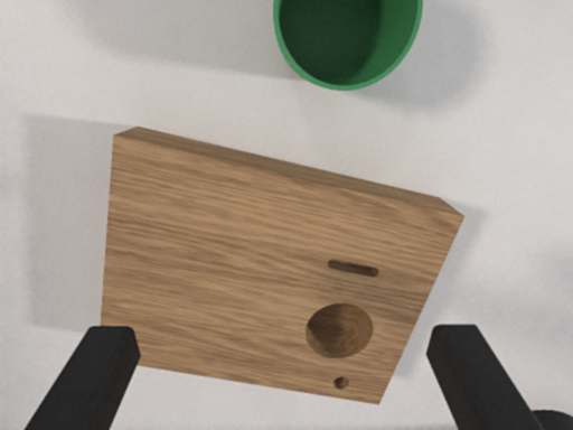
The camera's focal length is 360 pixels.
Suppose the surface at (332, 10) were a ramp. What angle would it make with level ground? 0°.
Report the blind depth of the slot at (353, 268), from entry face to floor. 0.009 meters.
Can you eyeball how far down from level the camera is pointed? 69°.
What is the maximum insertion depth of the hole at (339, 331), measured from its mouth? 0.023 meters.
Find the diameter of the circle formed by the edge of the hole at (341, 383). 0.009 meters.
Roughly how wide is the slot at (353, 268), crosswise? 0.006 meters.
